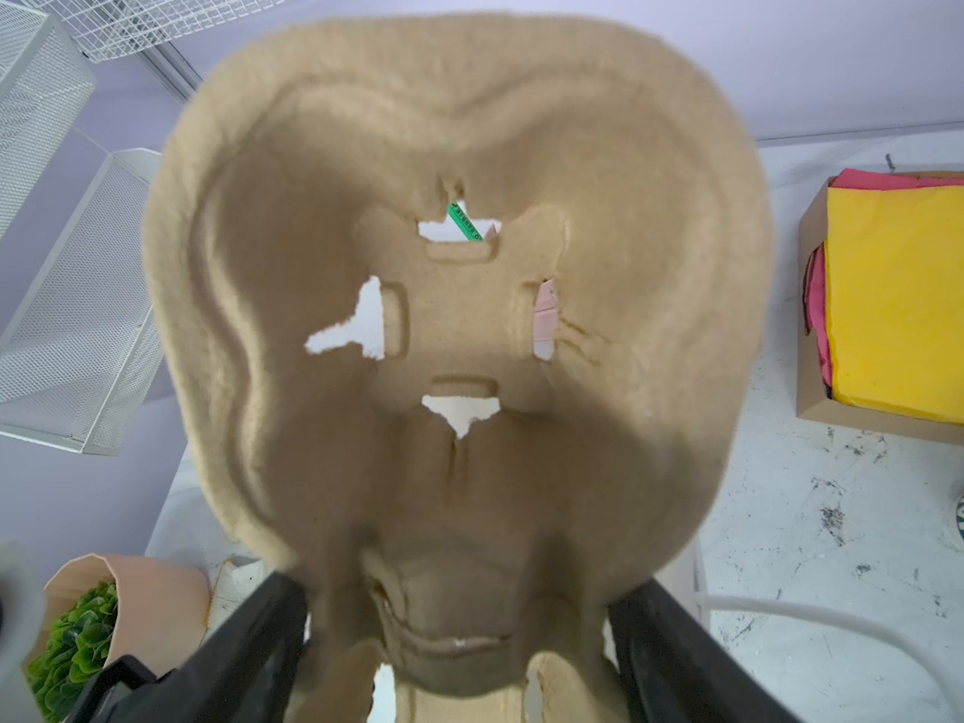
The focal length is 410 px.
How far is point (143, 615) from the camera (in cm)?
40.2
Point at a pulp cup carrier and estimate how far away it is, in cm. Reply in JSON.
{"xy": [445, 156], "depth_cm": 6.2}
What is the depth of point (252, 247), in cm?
6.9
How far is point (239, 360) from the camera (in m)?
0.072
